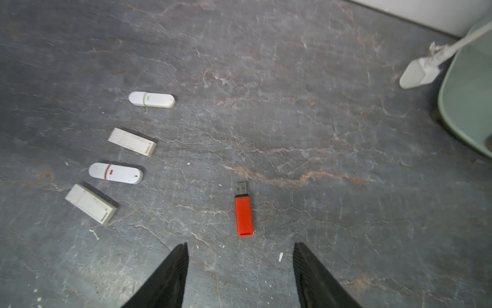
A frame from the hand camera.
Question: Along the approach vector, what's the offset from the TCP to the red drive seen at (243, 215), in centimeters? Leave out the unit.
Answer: 8

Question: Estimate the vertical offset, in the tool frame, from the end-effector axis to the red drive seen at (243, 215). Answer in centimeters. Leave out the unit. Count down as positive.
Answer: 5

